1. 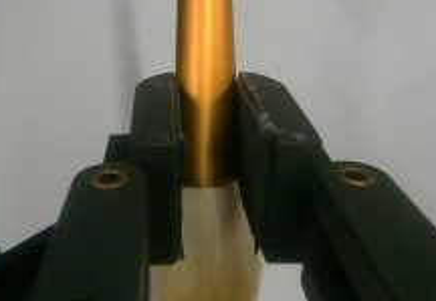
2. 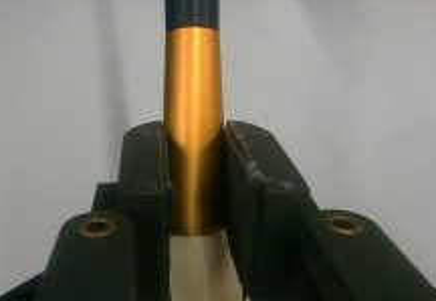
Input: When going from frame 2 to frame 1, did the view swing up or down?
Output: down
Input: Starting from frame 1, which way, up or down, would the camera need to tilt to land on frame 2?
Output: up
